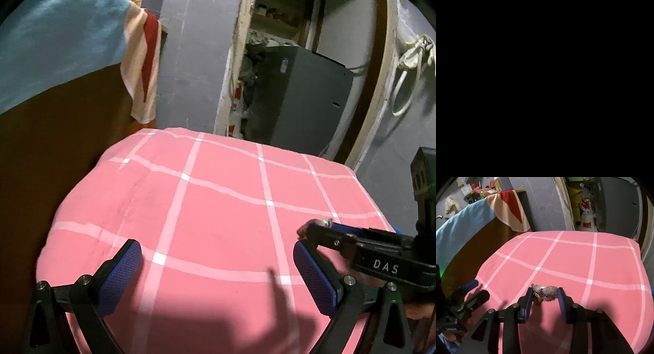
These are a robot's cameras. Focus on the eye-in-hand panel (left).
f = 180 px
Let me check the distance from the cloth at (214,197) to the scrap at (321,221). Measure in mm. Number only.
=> 118
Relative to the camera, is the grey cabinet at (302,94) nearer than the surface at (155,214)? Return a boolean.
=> False
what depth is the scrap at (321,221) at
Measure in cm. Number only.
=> 16.1
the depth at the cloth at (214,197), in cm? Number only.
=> 19.4
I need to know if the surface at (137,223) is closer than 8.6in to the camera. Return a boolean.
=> True
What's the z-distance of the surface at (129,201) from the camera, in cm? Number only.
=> 14.9
